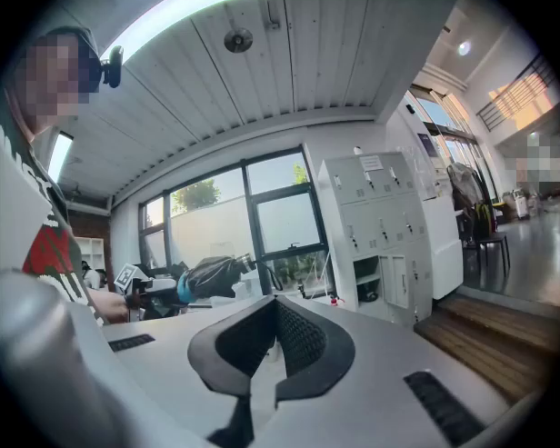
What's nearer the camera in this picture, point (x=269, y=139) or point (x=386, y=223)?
point (x=386, y=223)
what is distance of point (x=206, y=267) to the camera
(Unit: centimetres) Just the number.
27.9
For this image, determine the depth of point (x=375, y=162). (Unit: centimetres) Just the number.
113.1
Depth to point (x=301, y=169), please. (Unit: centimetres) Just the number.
202.2
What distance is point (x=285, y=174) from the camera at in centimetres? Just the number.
204.6
